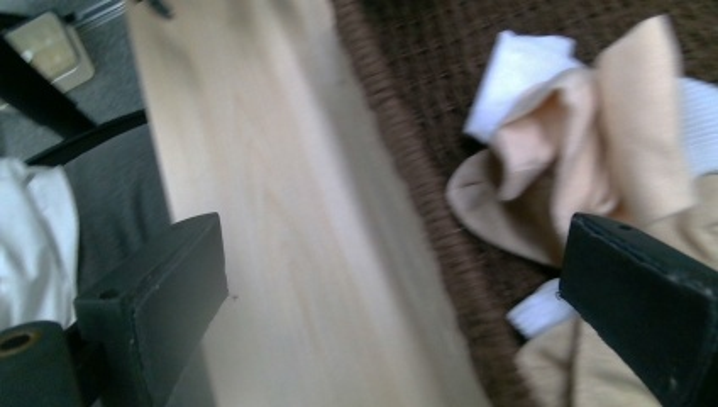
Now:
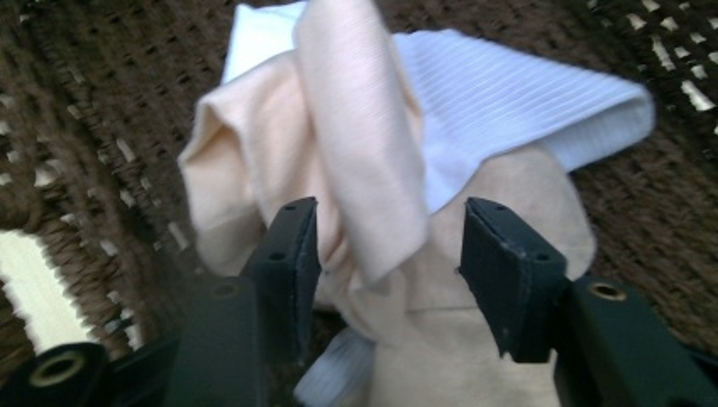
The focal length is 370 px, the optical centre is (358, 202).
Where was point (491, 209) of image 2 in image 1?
on the gripper
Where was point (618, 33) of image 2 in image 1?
out of view
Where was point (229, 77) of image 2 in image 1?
[492, 80]
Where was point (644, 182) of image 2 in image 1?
out of view
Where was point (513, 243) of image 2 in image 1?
on the gripper
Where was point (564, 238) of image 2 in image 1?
out of view
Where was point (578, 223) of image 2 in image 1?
out of view
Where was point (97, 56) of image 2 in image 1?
[383, 50]
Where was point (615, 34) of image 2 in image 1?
out of view
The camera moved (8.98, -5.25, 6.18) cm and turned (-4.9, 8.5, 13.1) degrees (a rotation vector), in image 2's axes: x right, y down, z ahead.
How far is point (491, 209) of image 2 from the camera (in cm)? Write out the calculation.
Match in image 1: it moves with the camera, so can't triangulate
Depth ~ 9.4 cm
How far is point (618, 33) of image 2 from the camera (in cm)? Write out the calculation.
Match in image 1: out of view, so can't triangulate
Depth ~ 18.4 cm
